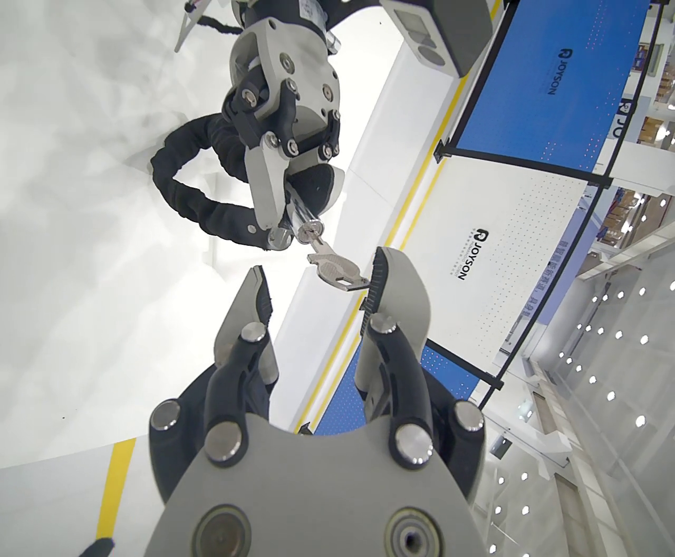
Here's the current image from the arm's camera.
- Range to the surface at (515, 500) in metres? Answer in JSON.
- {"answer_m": 4.69}
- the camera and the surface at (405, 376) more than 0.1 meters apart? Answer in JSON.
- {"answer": false}
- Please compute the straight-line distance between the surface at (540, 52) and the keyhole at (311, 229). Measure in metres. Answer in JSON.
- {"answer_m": 2.93}
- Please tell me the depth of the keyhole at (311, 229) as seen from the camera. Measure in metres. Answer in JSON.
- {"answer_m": 0.16}
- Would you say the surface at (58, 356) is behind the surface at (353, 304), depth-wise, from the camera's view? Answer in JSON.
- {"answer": false}
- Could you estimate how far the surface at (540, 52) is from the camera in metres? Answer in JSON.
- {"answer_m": 1.77}
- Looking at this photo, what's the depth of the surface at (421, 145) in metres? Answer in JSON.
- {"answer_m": 1.93}
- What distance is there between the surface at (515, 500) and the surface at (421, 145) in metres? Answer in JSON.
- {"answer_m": 7.20}
